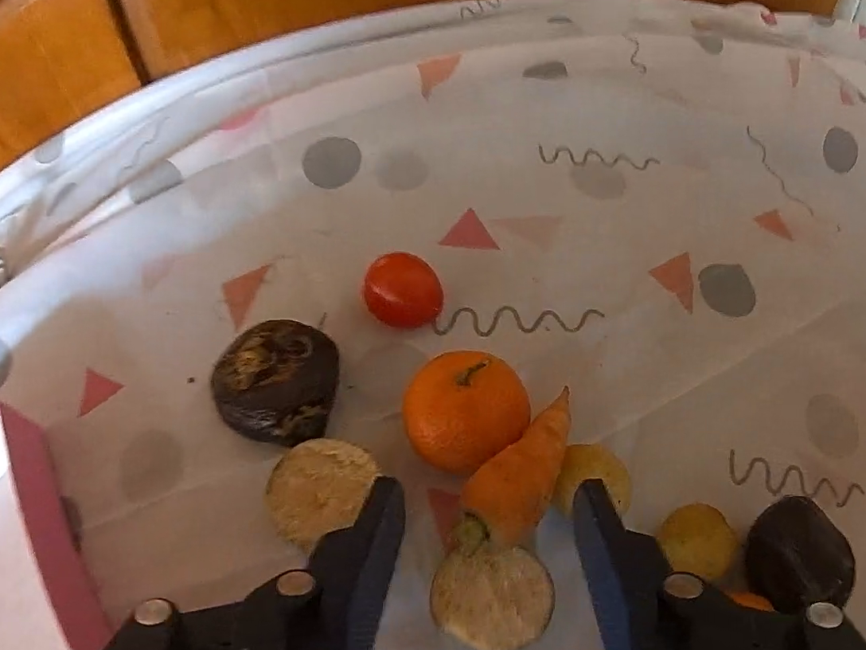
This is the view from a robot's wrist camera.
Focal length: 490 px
Query: Is the carrot's width under 5 centimetres? Return a boolean.
Result: True
Query: Report the depth value at the carrot. Use a full sentence.
Result: Relative to the camera, the carrot sits at a depth of 12.2 centimetres.
